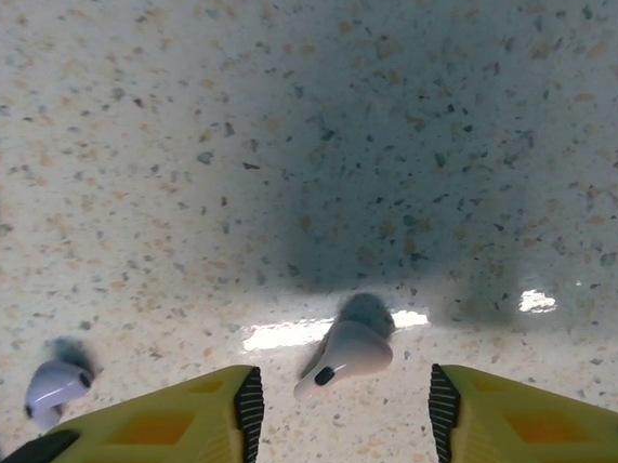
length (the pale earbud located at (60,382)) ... 2 centimetres
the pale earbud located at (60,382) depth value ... 13 centimetres
